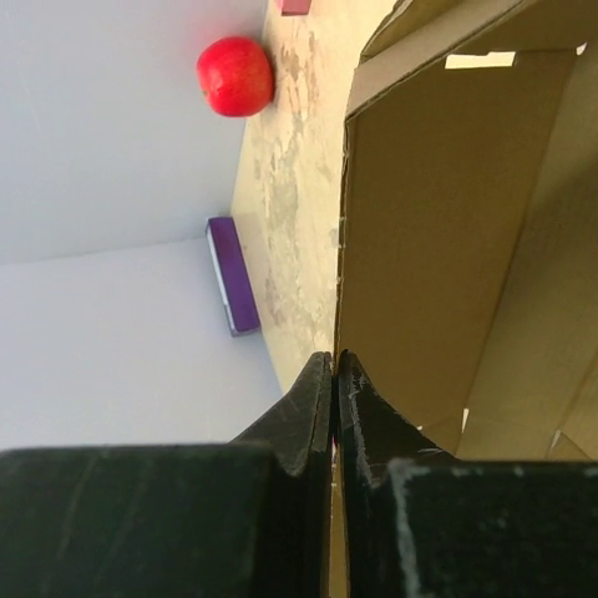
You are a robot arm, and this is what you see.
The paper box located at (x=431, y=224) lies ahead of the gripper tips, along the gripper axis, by 49 millimetres.
